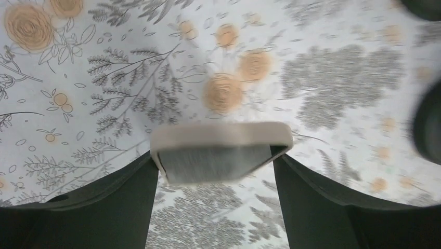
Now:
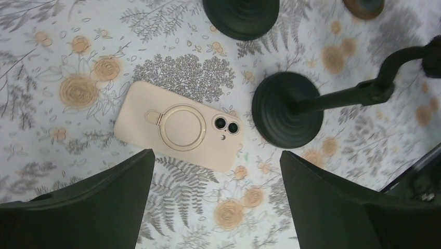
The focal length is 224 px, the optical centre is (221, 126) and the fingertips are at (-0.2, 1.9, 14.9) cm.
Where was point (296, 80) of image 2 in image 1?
out of view
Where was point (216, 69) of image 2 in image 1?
[381, 65]
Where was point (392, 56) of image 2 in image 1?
out of view
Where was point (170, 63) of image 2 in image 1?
[327, 57]
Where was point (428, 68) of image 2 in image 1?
out of view
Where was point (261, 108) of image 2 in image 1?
[426, 125]
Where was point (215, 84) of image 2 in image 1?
[375, 84]
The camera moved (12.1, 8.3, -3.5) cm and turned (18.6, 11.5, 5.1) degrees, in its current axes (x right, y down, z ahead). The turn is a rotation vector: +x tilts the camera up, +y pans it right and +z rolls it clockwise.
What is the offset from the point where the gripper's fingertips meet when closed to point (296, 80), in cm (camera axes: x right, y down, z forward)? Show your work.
Match in image 1: out of view, so can't triangulate
Depth ≈ 31.9 cm
Right of the camera = (x − centre x) × depth ÷ focal length = (296 − 221) × 31.9 ÷ 224 = 10.7 cm
Down from the camera = (y − centre y) × depth ÷ focal length = (80 − 126) × 31.9 ÷ 224 = -6.6 cm
Offset = (right, down, depth) − fingertips = (10.7, -6.6, 31.9) − (-0.2, 1.9, 14.9) = (10.9, -8.5, 17.0) cm
Would closing now pinch that exact spot? no
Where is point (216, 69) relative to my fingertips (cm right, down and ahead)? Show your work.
Match in image 1: (381, 65)
Lens distortion: small
With the camera's turn undone = (381, 65) rotated by (-18.6, -11.5, -5.1) degrees = (314, 132)
Parallax in x = 314 − 216 = 98 px
Pixels from centre = 314 − 221 = 93 px
Depth = (focal length × move right − pixels from centre × move ahead) ÷ parallax = (224 × 12.1 − 93 × (-3.5)) ÷ 98 = (2710.4 − (-325.5)) ÷ 98 = 3035.9 ÷ 98 = 31.0 cm
Right of the camera = (x − centre x) × depth ÷ focal length = (216 − 221) × 31.0 ÷ 224 = -0.7 cm
Down from the camera = (y − centre y) × depth ÷ focal length = (69 − 126) × 31.0 ÷ 224 = -7.9 cm
Offset = (right, down, depth) − fingertips = (-0.7, -7.9, 31.0) − (-0.2, 1.9, 14.9) = (-0.5, -9.8, 16.1) cm
Would closing now pinch that exact spot? no
